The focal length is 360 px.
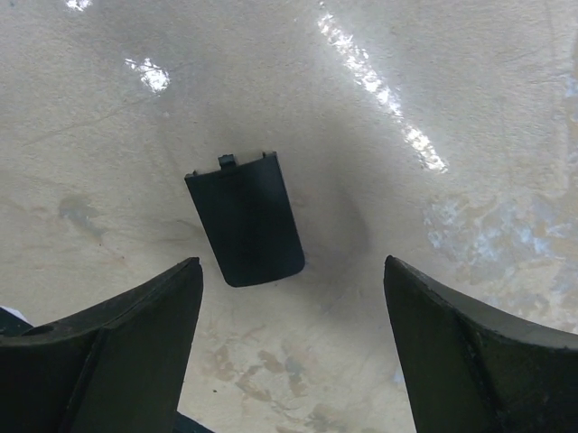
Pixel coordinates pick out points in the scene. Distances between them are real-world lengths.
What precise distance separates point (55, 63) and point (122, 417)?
121 millimetres

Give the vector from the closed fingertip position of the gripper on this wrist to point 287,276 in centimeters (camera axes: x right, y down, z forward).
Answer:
(-0.3, 0.8, 1.8)

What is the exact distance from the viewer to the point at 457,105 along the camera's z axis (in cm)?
13.9

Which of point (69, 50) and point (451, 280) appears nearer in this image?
point (69, 50)

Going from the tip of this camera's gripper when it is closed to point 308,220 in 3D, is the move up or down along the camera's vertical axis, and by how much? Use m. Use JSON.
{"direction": "up", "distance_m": 0.019}

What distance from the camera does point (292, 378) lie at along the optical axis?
0.199 metres

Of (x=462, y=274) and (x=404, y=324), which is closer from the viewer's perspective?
(x=404, y=324)

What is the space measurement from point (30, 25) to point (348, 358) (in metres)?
0.200

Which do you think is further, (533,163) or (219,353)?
(219,353)

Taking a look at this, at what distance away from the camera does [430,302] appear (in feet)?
0.321

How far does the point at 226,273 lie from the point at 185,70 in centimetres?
8.7

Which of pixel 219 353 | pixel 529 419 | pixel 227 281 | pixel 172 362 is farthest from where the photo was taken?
pixel 219 353

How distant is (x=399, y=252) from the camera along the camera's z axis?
167 mm

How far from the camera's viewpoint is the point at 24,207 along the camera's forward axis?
0.487ft

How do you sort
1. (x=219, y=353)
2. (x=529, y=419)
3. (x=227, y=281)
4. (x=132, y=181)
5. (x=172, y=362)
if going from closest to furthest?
(x=529, y=419)
(x=172, y=362)
(x=132, y=181)
(x=227, y=281)
(x=219, y=353)

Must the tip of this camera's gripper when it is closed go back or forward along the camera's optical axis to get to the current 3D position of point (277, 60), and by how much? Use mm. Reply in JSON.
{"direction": "back", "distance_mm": 20}

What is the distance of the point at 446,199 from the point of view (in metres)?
0.156

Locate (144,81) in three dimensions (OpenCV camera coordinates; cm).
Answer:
(-5.6, -5.2, 13.0)

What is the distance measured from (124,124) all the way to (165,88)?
0.022 meters

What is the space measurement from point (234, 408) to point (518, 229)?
0.181 m

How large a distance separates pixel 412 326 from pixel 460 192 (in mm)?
71

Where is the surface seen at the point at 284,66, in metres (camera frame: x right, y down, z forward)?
(-0.004, -0.057, 0.130)

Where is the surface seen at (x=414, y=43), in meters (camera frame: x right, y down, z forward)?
(0.043, -0.065, 0.129)

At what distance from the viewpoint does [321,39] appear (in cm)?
12.7

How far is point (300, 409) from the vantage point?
0.211m

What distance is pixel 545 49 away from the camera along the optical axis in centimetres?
13.1

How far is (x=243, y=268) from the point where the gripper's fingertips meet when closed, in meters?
0.027
